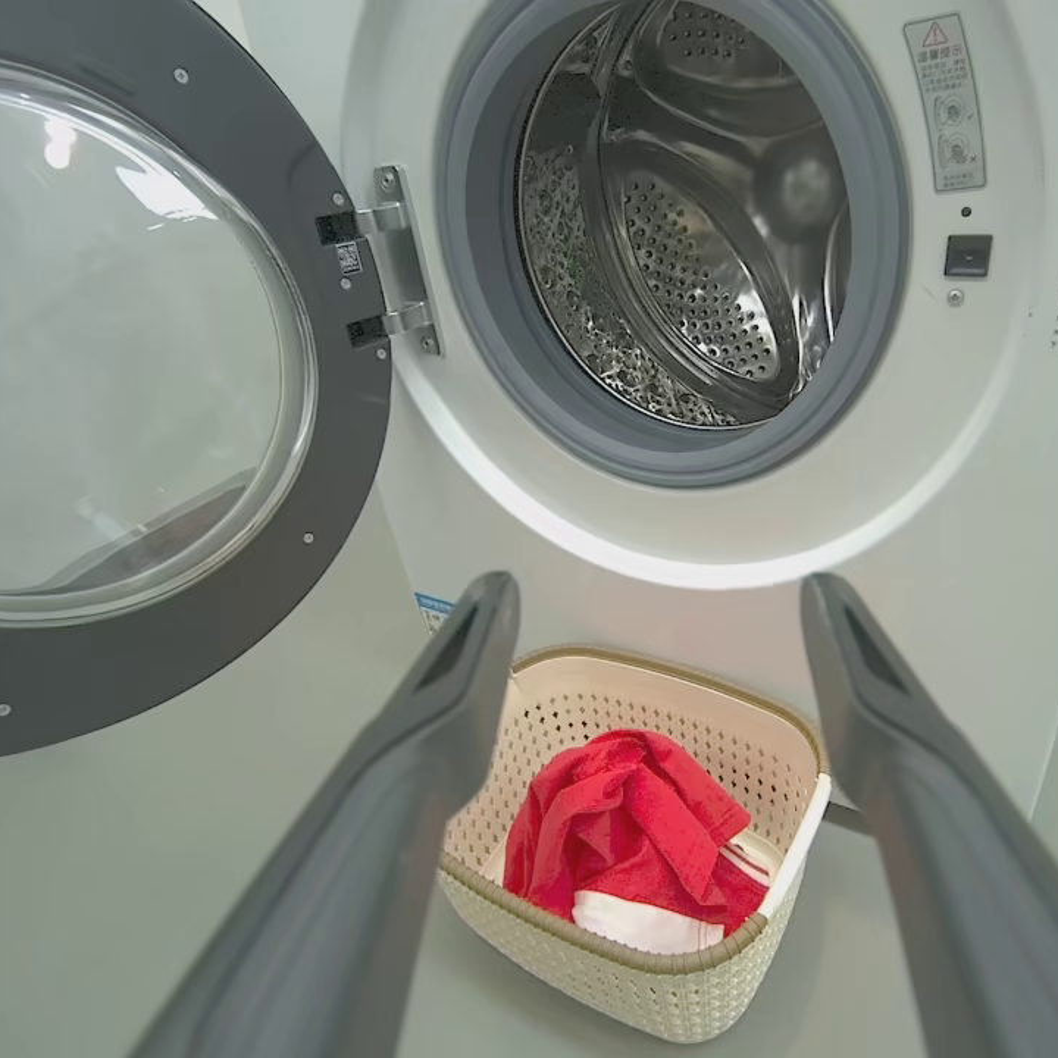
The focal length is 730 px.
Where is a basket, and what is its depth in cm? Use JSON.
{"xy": [582, 692], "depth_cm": 59.5}
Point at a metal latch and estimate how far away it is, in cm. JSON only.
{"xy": [387, 222], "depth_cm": 48.0}
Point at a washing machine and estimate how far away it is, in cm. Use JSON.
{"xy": [673, 276], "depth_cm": 77.7}
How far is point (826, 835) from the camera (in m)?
0.561
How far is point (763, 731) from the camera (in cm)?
51.9
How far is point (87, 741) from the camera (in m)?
0.736
